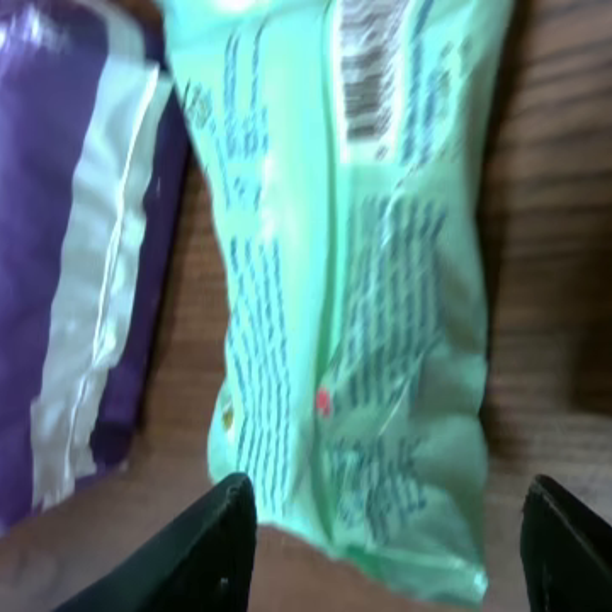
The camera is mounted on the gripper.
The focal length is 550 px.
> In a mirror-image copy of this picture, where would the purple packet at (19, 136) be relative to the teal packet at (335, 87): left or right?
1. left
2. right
2
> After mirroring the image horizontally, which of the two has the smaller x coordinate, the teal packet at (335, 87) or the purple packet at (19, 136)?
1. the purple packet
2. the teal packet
2
